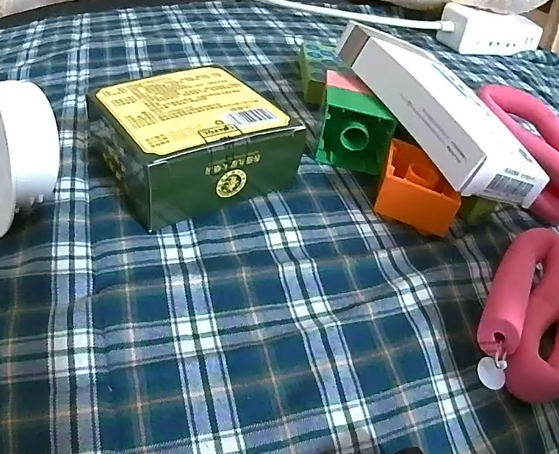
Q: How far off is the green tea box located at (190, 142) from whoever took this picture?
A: 15.0cm.
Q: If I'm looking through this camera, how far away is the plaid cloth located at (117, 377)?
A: 11.5cm.
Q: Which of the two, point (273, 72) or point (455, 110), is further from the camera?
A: Point (273, 72).
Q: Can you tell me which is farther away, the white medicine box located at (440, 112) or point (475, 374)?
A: The white medicine box located at (440, 112).
